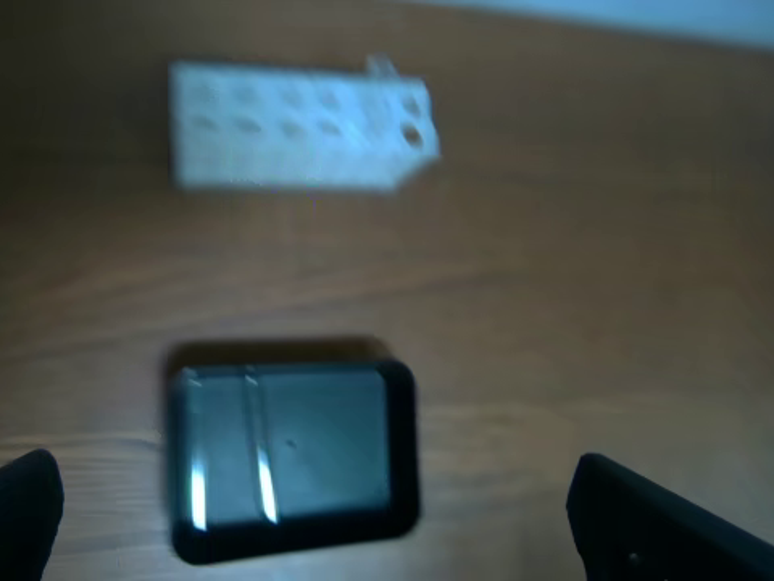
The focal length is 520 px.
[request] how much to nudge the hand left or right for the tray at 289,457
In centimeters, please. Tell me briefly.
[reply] For the tray at 289,457: 3.2 centimeters left.
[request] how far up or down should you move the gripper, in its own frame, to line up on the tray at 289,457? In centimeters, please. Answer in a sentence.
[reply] Move 21.9 centimeters down.
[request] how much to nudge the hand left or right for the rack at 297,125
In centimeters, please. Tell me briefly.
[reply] About 2.8 centimeters left.
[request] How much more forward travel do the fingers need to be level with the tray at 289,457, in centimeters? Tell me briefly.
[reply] Around 23.0 centimeters to go.
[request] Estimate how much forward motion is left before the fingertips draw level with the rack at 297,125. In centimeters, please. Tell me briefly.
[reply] About 28.9 centimeters along the axis.
